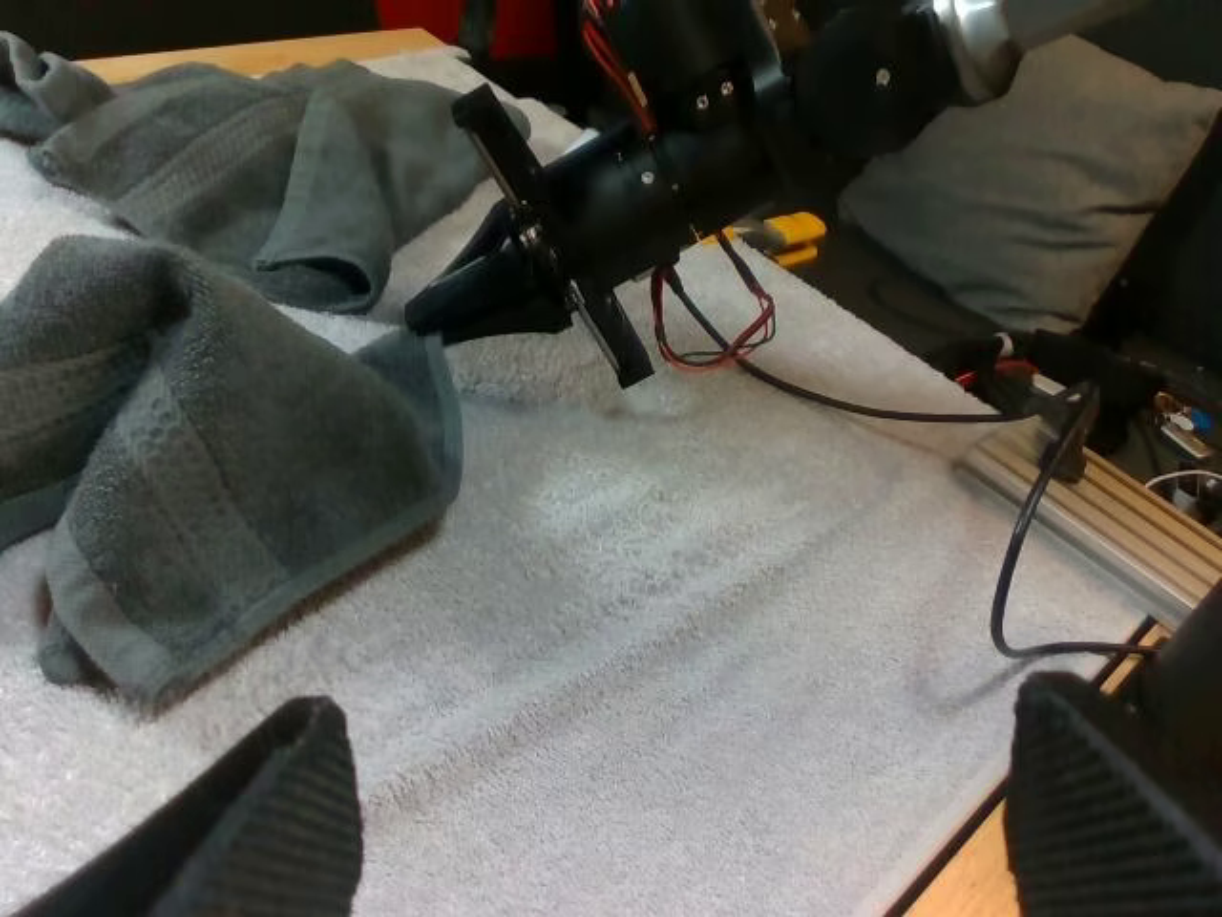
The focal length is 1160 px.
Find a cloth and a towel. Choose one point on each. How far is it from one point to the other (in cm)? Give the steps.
Cloth: at (294, 176), depth ≈ 64.6 cm
Towel: at (239, 463), depth ≈ 44.8 cm
Gap across the image ≈ 16.5 cm
Depth gap = 64.6 - 44.8 = 19.8 cm
Total distance = sqrt(gap across the image^2 + depth gap^2) = sqrt(16.5^2 + 19.8^2) = 25.8 cm
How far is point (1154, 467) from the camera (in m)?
1.086
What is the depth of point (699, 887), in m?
0.415
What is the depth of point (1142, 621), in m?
0.590
